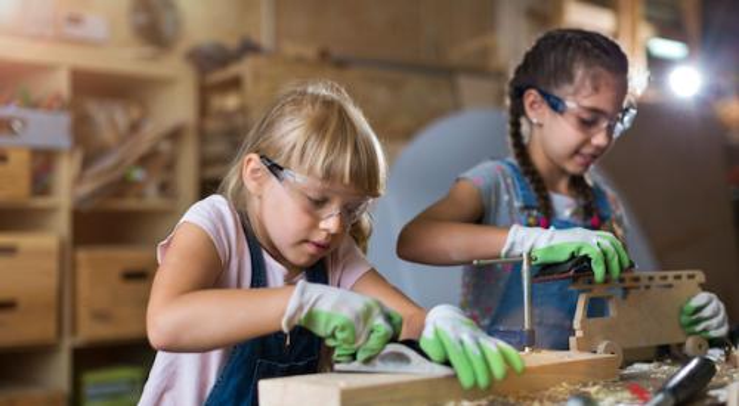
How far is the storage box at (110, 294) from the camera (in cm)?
317.0
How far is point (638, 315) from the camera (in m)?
1.330
